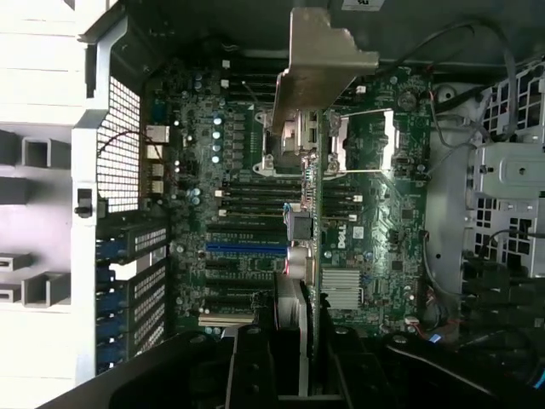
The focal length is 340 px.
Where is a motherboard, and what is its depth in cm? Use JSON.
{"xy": [232, 183], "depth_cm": 36.9}
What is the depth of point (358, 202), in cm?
37.0
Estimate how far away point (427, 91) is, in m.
0.360
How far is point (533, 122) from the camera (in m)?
0.307
